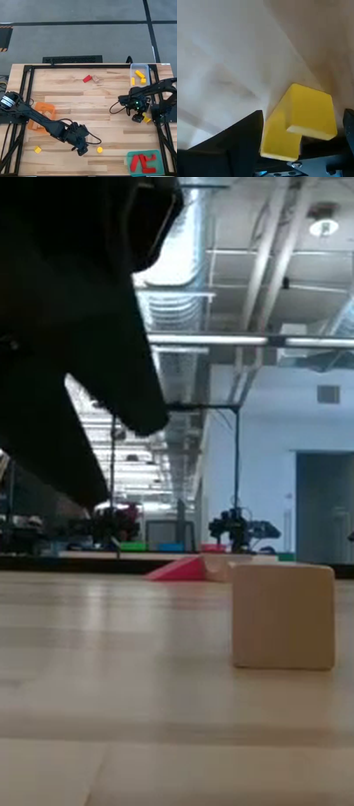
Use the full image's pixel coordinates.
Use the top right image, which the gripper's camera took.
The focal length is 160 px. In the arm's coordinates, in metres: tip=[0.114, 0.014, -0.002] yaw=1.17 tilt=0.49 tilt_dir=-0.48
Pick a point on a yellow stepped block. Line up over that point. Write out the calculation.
Yellow stepped block: at (298, 120)
Where the gripper would land: (302, 99)
Offset right in the image ≈ -0.003 m
Offset up in the image ≈ 0.016 m (as if seen from straight overhead; perspective puts the point's pixel below the landing spot)
Image right, in the arm's axes = (cos(yaw), sin(yaw)) = (cos(1.17), sin(1.17)) = (0.390, 0.921)
Image up, in the arm's axes = (-sin(yaw), cos(yaw)) = (-0.921, 0.390)
Move = offset right × image right + offset up × image up = -0.003 × (0.390, 0.921) + 0.016 × (-0.921, 0.390) = (-0.016, 0.003) m
Goal = tip + move = (0.114, 0.014) + (-0.016, 0.003) = (0.098, 0.017) m
Length of the move = √((-0.016)² + 0.003²) = 0.016 m
Lined up already (within 0.02 m)? 0.016 < 0.02, so yes
